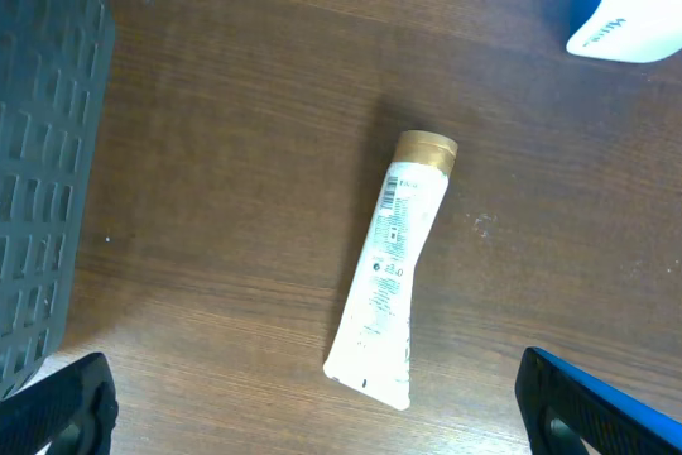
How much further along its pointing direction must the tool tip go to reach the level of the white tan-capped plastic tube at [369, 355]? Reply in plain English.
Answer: In the gripper's forward direction, the gap from the tips to the white tan-capped plastic tube at [369, 355] measures 17.6 centimetres.
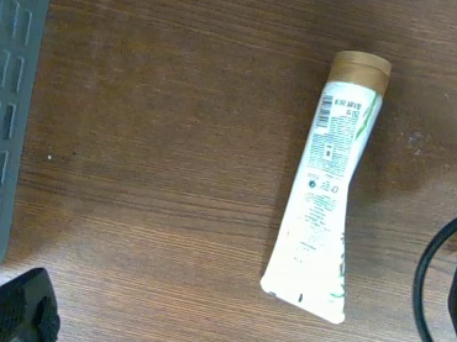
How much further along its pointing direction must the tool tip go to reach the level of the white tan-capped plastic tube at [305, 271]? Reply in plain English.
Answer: In the gripper's forward direction, the gap from the tips to the white tan-capped plastic tube at [305, 271] measures 17.6 centimetres.
